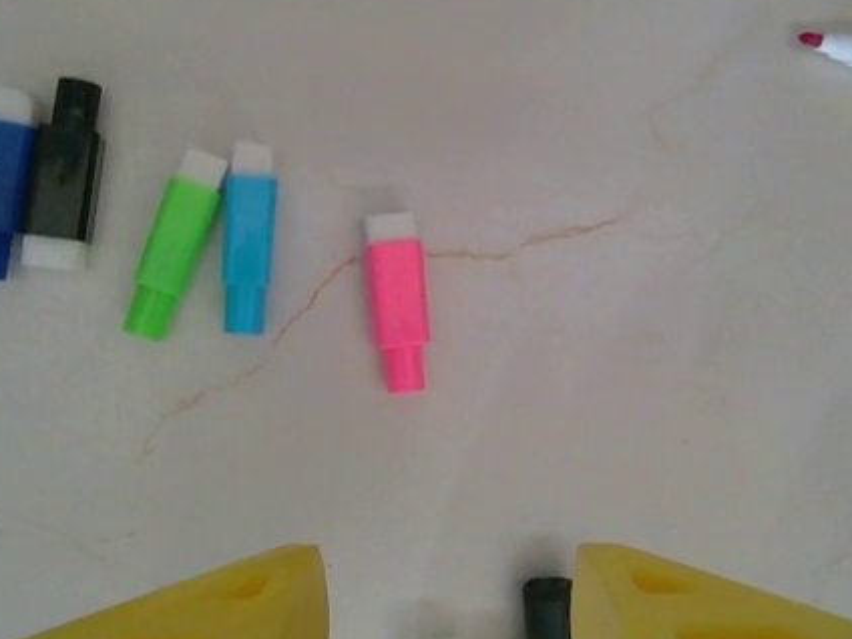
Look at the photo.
Prompt: If a tool sweeps the blue pen cap at column 250, row 185 rightward in the camera image, does the blue pen cap at column 250, row 185 get closer to the pink pen cap at column 392, row 250?
Response: Yes

Prompt: Suppose the pink pen cap at column 392, row 250 is moved to where the blue pen cap at column 250, row 185 now sits. Which way does it go in the image, right or left?
Response: Left

